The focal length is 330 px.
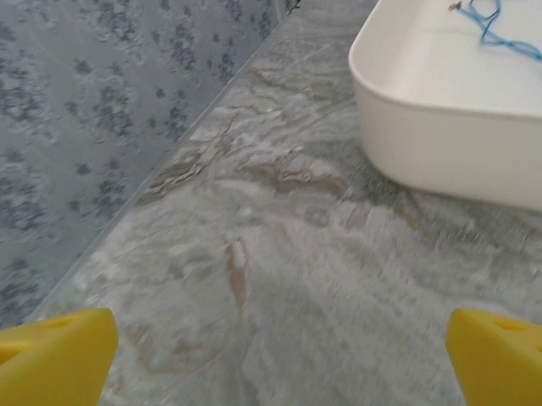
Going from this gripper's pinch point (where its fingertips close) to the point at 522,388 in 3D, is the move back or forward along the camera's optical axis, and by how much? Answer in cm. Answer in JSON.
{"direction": "back", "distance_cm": 2.7}

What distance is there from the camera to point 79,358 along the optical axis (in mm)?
79

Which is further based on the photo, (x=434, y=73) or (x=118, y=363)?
(x=434, y=73)

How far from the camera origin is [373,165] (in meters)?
0.236

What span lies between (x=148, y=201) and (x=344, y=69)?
0.218 meters

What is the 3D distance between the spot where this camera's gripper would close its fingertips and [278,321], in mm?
94

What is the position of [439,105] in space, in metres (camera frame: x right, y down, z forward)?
(0.074, -0.044, 0.148)

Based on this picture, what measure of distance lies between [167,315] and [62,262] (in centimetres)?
15.9

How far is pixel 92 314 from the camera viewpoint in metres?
0.085

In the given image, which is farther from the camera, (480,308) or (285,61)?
(285,61)

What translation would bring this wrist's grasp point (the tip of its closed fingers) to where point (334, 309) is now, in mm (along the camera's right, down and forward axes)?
(31, 22, 87)

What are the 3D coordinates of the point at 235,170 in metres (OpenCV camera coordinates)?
(-0.031, -0.026, 0.266)

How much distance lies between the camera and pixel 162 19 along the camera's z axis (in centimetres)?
33.4

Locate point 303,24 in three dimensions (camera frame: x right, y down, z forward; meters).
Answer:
(0.035, -0.219, 0.403)

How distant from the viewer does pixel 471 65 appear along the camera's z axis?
273mm

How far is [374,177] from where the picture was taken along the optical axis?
0.753 ft

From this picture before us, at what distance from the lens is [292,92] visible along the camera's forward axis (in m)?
0.315

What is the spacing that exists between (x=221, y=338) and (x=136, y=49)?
10.99 inches

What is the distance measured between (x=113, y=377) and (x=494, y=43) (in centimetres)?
37.8

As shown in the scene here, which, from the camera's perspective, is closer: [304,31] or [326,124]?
[326,124]

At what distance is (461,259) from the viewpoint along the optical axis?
18.1 cm

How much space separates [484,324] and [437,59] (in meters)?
0.276

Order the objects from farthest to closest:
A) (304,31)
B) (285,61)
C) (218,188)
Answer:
1. (304,31)
2. (285,61)
3. (218,188)

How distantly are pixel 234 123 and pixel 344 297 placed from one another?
19.1 centimetres

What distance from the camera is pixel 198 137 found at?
0.305 m

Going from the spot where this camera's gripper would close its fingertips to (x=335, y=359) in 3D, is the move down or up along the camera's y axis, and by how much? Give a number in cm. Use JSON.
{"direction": "down", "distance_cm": 4.3}

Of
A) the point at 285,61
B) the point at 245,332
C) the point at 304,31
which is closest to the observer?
the point at 245,332
